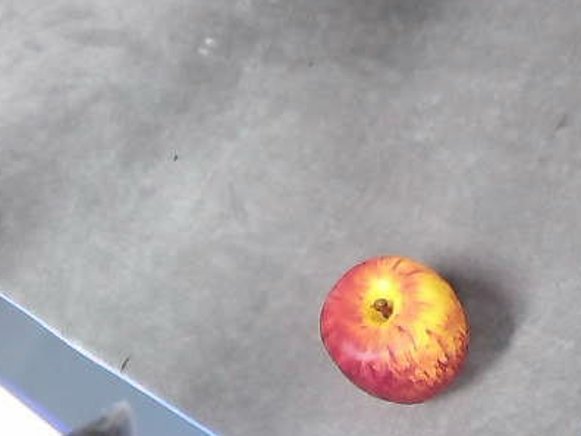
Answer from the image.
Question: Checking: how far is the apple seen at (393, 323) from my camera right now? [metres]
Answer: 0.312 metres

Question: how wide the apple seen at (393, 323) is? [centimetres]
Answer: 7.6 centimetres

